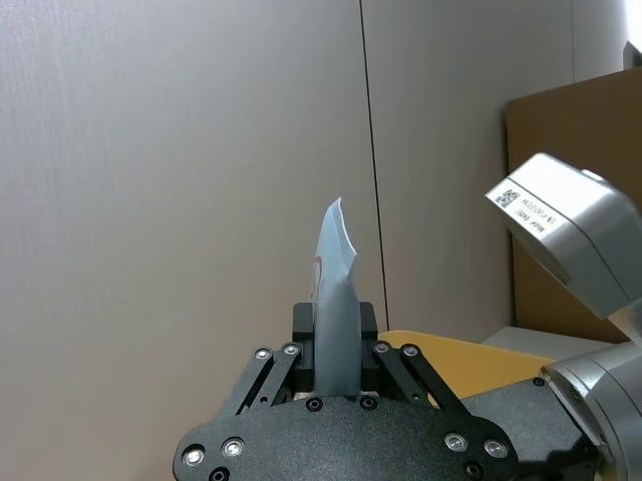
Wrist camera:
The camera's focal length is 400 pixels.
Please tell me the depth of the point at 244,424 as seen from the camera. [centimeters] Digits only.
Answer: 12.5
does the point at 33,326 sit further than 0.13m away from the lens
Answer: yes
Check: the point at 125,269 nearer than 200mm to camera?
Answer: no
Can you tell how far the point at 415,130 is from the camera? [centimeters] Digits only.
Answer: 65.3
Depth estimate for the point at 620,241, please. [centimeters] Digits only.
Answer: 10.7
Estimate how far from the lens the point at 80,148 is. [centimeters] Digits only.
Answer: 33.5
